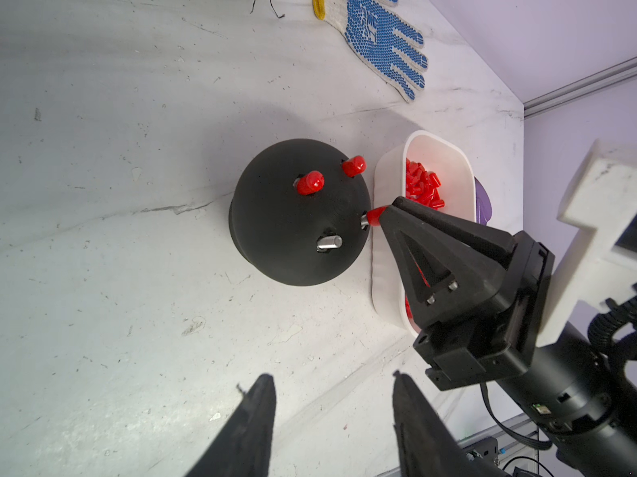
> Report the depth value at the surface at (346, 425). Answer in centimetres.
32.7
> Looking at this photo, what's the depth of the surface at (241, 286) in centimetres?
27.3
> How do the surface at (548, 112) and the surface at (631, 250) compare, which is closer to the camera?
surface at (631, 250)
